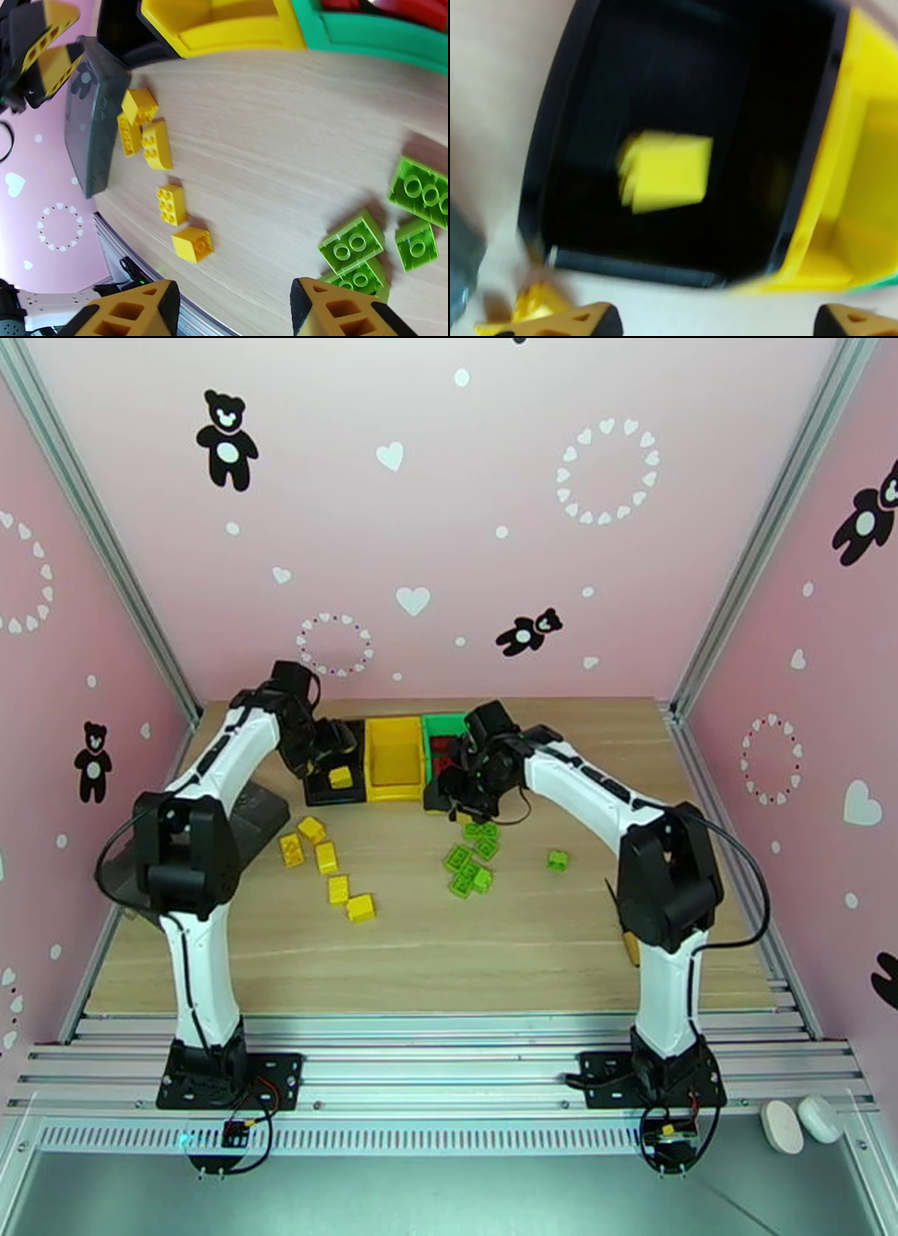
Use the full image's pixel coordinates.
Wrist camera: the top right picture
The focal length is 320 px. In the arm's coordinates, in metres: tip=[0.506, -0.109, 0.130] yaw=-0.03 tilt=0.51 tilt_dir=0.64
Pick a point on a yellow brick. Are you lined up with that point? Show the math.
Yellow brick: pixel (663, 172)
Where the gripper would land: (644, 213)
Gap right in the picture ≈ 0.005 m
Gap up in the picture ≈ 0.031 m
Picture right, in the arm's axes = (cos(yaw), sin(yaw)) = (cos(-0.03), sin(-0.03)) = (1.000, -0.030)
Picture up, in the arm's axes = (-sin(yaw), cos(yaw)) = (0.030, 1.000)
Move = gap right × picture right + gap up × picture up = 0.005 × (1.000, -0.030) + 0.031 × (0.030, 1.000) = (0.006, 0.031) m
Goal = tip + move = (0.506, -0.109) + (0.006, 0.031) = (0.512, -0.078) m
Distance to move = √(0.006² + 0.031²) = 0.032 m
Lined up (within 0.02 m)? 0.032 ≥ 0.02, so no
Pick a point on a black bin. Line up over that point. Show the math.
Black bin: pixel (566, 79)
Where the gripper would land: (644, 213)
Gap right in the picture ≈ -0.040 m
Gap up in the picture ≈ 0.075 m
Picture right, in the arm's axes = (cos(yaw), sin(yaw)) = (cos(-0.03), sin(-0.03)) = (1.000, -0.030)
Picture up, in the arm's axes = (-sin(yaw), cos(yaw)) = (0.030, 1.000)
Move = gap right × picture right + gap up × picture up = -0.040 × (1.000, -0.030) + 0.075 × (0.030, 1.000) = (-0.038, 0.076) m
Goal = tip + move = (0.506, -0.109) + (-0.038, 0.076) = (0.468, -0.033) m
Distance to move = √((-0.038)² + 0.076²) = 0.085 m
Lined up already (within 0.02 m)? 0.085 ≥ 0.02, so no
